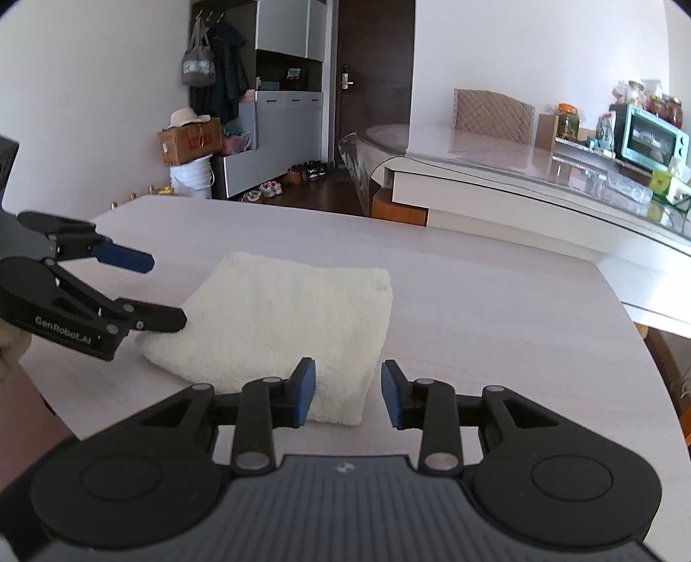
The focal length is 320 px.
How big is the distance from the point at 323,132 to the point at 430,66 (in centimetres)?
191.9

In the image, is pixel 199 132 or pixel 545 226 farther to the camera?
pixel 199 132

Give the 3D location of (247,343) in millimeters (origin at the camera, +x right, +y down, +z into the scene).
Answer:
(-61, 31, 187)

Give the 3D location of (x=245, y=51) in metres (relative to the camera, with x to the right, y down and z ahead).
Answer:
(-0.769, -1.800, 1.806)

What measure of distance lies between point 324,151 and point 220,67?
162.4 cm

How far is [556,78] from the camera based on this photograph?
44.42 inches

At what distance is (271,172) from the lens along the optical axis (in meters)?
2.529

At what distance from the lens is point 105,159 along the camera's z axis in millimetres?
1343

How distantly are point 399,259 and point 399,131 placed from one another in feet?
1.420

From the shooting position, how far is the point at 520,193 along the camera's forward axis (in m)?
0.319

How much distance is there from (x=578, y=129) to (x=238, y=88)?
2231 millimetres

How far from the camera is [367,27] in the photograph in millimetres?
2421

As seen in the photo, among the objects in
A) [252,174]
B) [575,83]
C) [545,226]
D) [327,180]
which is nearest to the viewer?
[545,226]

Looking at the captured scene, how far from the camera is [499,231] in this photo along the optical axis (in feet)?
1.196

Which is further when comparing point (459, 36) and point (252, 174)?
point (252, 174)

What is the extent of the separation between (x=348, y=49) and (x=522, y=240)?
3.348 meters

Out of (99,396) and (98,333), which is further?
(99,396)

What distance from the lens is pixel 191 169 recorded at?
176.9 centimetres

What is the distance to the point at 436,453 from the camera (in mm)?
60

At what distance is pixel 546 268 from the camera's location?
0.313m

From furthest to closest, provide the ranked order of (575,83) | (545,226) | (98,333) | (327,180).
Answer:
(327,180), (575,83), (545,226), (98,333)

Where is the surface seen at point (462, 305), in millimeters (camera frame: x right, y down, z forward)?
(92, 11, 249)

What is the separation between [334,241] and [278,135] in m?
2.528
